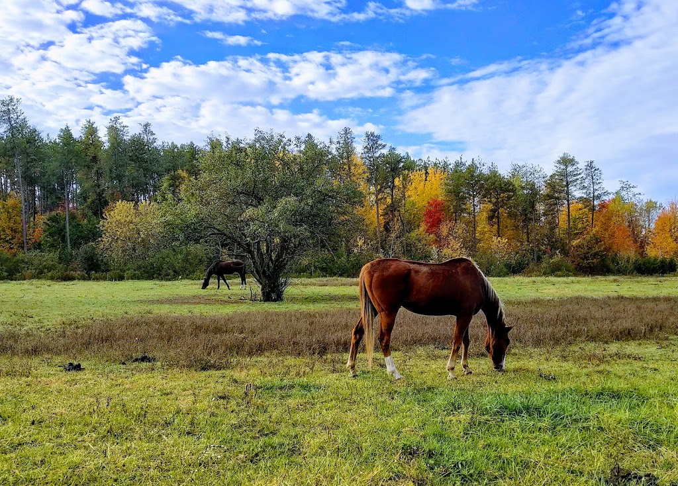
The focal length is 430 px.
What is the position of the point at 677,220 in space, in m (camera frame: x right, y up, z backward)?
(40.64, 2.66, -52.16)

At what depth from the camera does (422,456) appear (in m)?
3.99

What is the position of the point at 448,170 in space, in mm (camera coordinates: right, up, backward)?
(16545, 10947, -65625)

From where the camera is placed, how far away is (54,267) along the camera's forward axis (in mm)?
38438

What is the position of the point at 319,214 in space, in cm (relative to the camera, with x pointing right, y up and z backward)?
(-92, 133, -2053)

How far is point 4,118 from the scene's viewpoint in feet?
163

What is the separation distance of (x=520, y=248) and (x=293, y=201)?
40653 millimetres

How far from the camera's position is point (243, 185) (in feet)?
66.1

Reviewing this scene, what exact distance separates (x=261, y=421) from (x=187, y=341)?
5.51 meters

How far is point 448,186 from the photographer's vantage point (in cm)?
5331

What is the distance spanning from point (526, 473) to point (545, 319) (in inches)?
408

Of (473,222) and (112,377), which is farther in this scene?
(473,222)

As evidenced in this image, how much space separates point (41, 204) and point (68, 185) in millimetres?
9402

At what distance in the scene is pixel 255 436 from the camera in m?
4.50

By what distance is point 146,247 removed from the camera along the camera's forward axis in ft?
81.8

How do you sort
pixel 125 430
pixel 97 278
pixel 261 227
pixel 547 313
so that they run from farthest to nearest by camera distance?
pixel 97 278 > pixel 261 227 > pixel 547 313 > pixel 125 430

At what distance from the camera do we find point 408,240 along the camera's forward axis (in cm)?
4769

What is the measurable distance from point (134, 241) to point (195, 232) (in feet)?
60.8

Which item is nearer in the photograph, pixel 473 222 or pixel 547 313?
pixel 547 313

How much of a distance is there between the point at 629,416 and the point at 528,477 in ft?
6.46

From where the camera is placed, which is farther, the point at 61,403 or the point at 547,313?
the point at 547,313

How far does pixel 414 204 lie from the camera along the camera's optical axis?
5272 cm

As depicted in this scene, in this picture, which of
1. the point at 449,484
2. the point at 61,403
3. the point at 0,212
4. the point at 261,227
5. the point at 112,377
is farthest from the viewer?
the point at 0,212
